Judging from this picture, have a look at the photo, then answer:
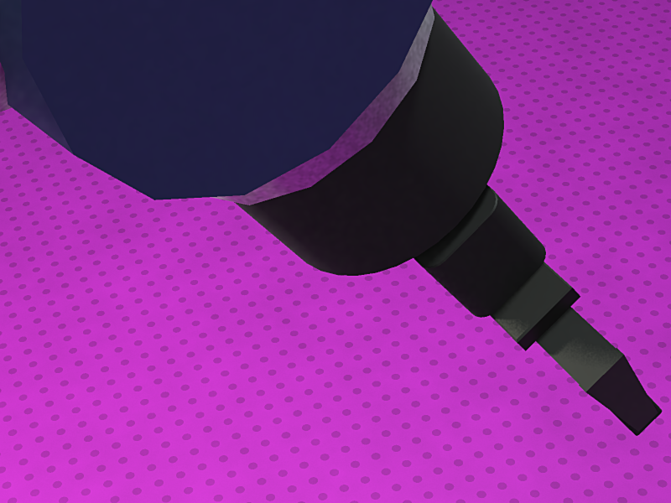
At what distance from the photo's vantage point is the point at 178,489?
86.2 cm

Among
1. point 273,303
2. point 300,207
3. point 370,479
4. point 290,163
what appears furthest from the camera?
point 273,303

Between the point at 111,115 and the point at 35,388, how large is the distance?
2.444ft

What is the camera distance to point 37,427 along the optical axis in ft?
2.994

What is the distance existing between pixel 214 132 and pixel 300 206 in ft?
0.201

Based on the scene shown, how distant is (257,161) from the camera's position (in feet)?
0.849

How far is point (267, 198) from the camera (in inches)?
11.76

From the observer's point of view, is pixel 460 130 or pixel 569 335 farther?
pixel 569 335

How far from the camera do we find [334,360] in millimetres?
948

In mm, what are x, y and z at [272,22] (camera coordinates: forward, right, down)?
(244, -12, -43)

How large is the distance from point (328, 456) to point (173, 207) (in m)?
0.313

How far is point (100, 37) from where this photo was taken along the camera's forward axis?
220mm

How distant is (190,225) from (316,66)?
0.833 meters

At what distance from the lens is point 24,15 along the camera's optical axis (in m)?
0.209

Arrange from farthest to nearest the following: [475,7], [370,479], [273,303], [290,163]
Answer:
[475,7] > [273,303] > [370,479] > [290,163]

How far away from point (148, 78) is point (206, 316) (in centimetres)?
76.9

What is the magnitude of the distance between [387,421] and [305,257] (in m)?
0.577

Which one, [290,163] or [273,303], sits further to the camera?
[273,303]

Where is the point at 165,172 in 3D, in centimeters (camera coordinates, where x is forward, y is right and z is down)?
(24.4, -3.1, -1.5)

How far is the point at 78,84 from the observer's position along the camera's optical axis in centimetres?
22.2

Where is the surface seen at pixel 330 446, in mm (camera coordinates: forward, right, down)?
(883, -3, 131)

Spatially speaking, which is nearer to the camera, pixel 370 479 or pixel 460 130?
pixel 460 130

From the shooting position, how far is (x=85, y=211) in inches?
43.51
